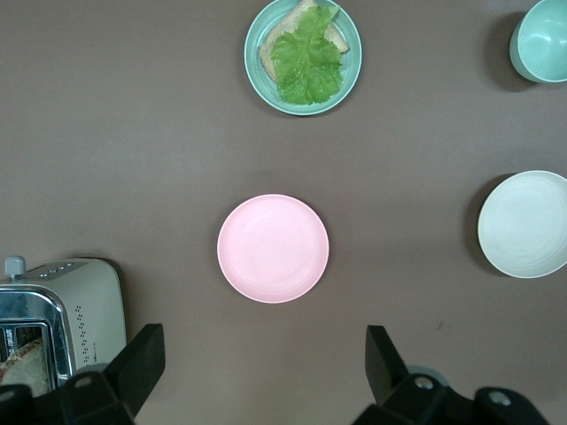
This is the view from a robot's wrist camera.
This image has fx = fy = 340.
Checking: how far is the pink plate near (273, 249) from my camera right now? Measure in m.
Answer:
Approximately 0.634 m.
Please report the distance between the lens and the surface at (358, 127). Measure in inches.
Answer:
Approximately 24.2 in.
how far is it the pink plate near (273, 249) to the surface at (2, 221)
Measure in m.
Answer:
Approximately 0.497 m.
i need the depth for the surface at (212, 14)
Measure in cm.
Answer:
Approximately 58.8 cm.
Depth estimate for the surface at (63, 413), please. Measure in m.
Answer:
Approximately 0.094 m.
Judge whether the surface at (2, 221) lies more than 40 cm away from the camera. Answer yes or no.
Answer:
Yes.
